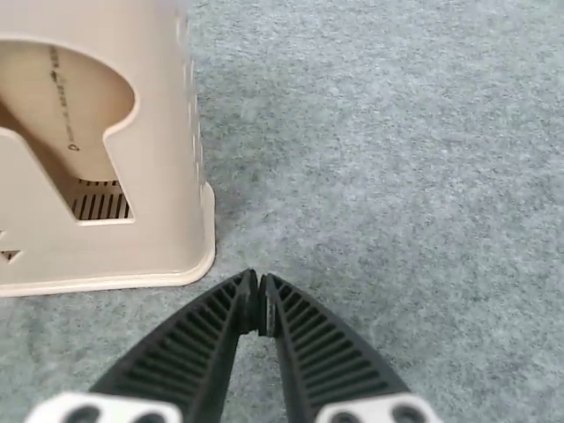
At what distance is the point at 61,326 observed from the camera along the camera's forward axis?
0.183 meters

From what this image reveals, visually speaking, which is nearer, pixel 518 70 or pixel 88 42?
pixel 88 42

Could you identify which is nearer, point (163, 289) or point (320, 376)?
point (320, 376)

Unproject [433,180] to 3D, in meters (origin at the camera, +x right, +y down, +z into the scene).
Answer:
(0.089, -0.016, 0.231)

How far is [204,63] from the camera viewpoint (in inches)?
11.33

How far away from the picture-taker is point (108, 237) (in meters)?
0.158

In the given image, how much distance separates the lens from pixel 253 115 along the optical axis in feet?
0.850

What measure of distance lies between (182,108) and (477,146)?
192mm

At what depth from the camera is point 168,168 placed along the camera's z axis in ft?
0.445

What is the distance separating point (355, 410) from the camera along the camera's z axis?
0.250 feet

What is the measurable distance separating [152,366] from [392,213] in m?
0.162

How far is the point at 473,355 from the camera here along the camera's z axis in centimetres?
17.8

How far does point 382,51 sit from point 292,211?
6.08 inches

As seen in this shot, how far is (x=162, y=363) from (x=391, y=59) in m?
0.269

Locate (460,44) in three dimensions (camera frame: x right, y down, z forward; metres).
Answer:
(0.136, -0.122, 0.300)

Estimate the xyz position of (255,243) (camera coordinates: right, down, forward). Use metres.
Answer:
(-0.012, 0.018, 0.208)

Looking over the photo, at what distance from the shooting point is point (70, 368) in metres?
0.173

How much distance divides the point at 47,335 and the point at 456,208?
21.3cm

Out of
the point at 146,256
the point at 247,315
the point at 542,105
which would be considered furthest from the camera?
the point at 542,105

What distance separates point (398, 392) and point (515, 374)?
12.5 centimetres

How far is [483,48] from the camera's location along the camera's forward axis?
298 millimetres

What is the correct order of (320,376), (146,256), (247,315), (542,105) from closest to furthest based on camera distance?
(320,376) < (247,315) < (146,256) < (542,105)

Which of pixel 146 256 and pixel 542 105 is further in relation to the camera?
pixel 542 105
